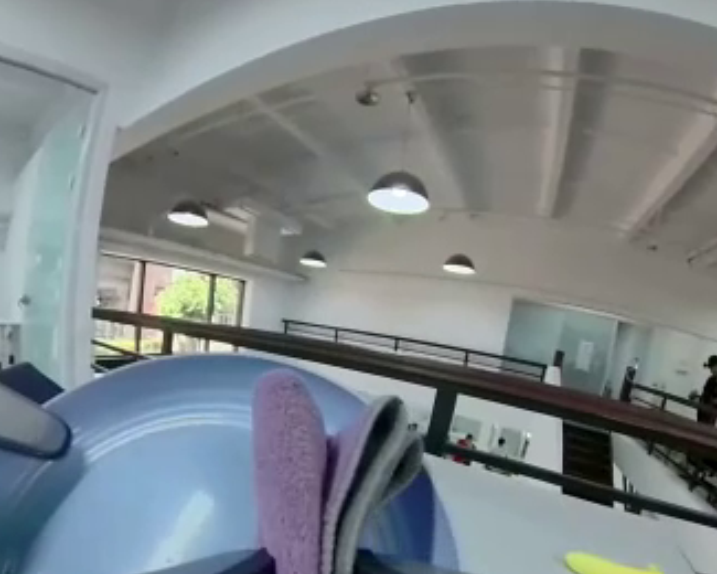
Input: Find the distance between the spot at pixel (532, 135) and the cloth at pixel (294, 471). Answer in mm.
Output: 5105 mm
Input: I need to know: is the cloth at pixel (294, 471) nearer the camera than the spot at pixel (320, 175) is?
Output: yes
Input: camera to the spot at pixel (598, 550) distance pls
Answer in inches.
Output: 16.0 in
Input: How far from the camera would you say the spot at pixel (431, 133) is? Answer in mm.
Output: 4379 mm
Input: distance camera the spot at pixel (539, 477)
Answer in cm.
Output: 75.2 cm
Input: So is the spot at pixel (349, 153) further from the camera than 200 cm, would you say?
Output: yes
